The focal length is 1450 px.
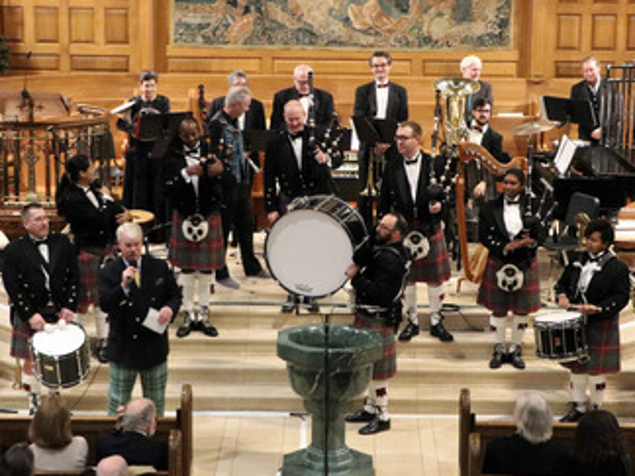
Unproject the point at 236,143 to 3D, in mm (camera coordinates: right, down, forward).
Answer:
(-687, -796, 12272)

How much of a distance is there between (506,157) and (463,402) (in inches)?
165

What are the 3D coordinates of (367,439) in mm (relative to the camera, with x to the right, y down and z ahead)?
(375, 1510, 10866)

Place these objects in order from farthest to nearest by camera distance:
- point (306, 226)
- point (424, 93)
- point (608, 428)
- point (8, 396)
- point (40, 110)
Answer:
point (424, 93) > point (40, 110) > point (8, 396) > point (306, 226) > point (608, 428)

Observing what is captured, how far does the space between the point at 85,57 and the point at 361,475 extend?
30.3 feet

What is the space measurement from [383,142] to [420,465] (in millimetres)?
2774

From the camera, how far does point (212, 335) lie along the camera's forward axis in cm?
1208

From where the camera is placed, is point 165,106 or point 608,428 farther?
point 165,106

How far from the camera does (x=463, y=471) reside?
893 cm

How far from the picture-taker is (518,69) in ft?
58.1

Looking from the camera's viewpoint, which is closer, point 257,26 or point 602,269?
point 602,269

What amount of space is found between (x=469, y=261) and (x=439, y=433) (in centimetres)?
218

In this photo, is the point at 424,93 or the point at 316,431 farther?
the point at 424,93

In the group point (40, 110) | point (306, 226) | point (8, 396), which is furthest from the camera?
point (40, 110)

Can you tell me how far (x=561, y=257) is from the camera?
42.4 ft

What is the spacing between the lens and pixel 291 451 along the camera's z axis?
10.7m

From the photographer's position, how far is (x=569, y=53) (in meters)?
17.6

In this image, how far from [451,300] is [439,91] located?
2.14 m

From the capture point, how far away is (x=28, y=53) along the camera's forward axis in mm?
17795

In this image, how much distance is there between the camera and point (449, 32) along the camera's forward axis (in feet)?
57.6

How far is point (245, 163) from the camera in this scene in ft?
41.3

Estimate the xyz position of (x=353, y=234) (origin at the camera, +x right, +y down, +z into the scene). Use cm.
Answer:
(25, -3, 983)

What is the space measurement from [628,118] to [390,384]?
11.6ft
